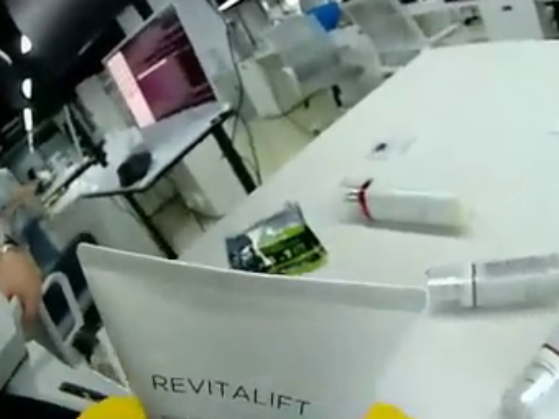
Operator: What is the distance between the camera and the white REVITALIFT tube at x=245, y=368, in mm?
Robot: 57 mm
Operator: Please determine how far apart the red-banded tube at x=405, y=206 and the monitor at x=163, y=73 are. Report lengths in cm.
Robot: 57.3 cm
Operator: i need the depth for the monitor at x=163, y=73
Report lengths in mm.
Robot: 673 mm
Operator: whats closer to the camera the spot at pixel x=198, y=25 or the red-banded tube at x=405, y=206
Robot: The red-banded tube at x=405, y=206
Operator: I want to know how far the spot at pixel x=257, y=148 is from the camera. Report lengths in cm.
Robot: 303.5 cm
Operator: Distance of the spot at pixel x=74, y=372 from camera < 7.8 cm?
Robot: No
